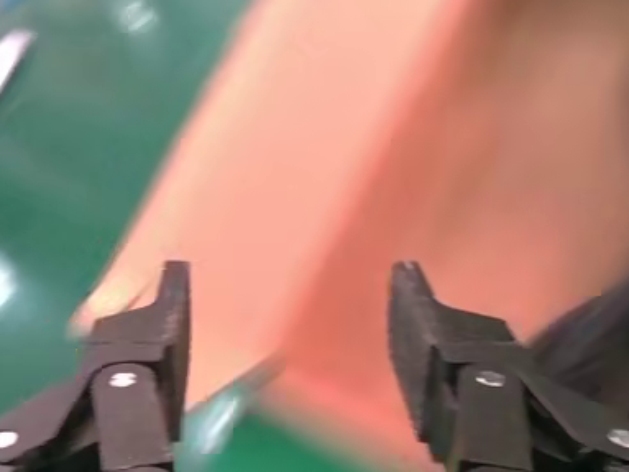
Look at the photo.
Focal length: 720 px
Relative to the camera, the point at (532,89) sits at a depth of 34.3 centimetres.
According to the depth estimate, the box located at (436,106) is 33.7 centimetres from the camera.
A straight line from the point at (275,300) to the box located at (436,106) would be 11.7 centimetres long.
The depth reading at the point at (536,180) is 32.7 centimetres.
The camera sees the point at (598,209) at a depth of 31.2 centimetres.
